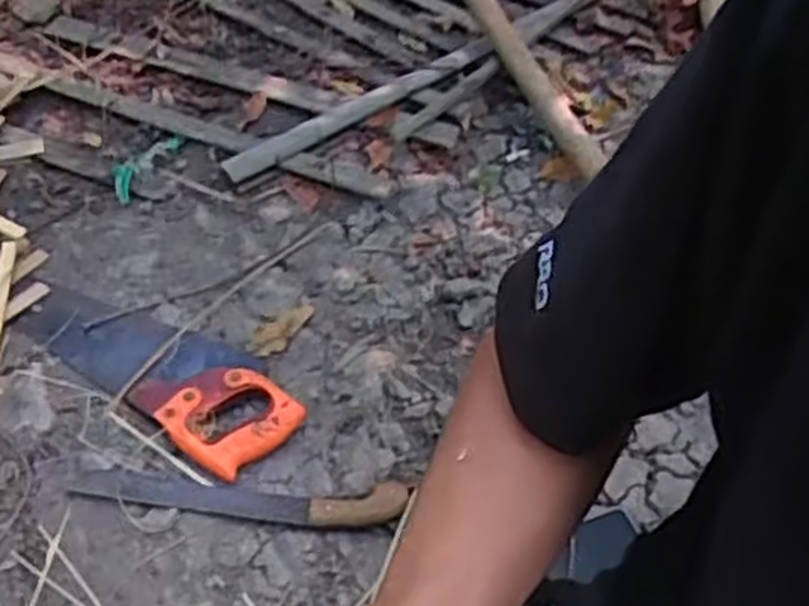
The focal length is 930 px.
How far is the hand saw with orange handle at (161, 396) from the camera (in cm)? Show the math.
Edge pixels: (53, 287), (272, 452)
True size ≈ 28.9 cm
Size in the image = √((272 - 53)² + (452 - 287)²) = 274 px
Depth = focal length × true size / size in the image = 930 × 28.9 / 274 = 98.1 cm
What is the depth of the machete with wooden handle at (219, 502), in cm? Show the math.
Edge pixels: (70, 491), (408, 505)
True size ≈ 32.3 cm
Size in the image = √((408 - 70)² + (505 - 491)²) = 338 px
Depth = focal length × true size / size in the image = 930 × 32.3 / 338 = 88.9 cm
